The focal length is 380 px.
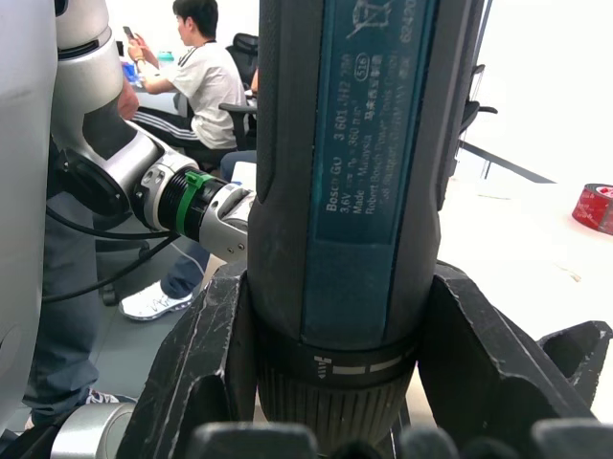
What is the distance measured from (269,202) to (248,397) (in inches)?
1.46

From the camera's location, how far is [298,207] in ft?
0.204

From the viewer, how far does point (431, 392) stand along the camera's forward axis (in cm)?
7.9

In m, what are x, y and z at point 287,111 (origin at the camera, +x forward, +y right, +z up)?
(0.060, -0.003, 0.018)

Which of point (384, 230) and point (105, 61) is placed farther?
point (105, 61)

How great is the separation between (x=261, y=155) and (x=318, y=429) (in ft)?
0.196

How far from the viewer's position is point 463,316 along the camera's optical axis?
2.54 inches

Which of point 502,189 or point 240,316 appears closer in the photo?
point 240,316

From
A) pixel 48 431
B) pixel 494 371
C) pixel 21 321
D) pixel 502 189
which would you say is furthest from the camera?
pixel 502 189

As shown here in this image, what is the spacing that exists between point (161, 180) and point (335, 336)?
0.266 meters

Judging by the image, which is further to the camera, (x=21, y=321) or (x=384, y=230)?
(x=21, y=321)

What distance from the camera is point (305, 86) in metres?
0.058

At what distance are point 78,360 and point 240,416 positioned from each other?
96.7 cm

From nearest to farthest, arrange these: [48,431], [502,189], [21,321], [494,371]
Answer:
1. [494,371]
2. [21,321]
3. [48,431]
4. [502,189]

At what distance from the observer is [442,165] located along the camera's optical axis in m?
0.062

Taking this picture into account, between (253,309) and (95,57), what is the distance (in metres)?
0.251

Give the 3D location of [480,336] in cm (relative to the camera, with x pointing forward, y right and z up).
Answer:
(6.0, 2.7, -1.7)

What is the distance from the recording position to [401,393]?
8.4cm

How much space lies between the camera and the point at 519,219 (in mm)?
570

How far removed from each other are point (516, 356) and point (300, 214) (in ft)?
0.132

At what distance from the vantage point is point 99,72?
9.99 inches

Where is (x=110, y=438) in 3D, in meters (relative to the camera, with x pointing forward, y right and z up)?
(0.301, -0.160, -0.171)

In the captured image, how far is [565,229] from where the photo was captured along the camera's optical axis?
1.830 feet
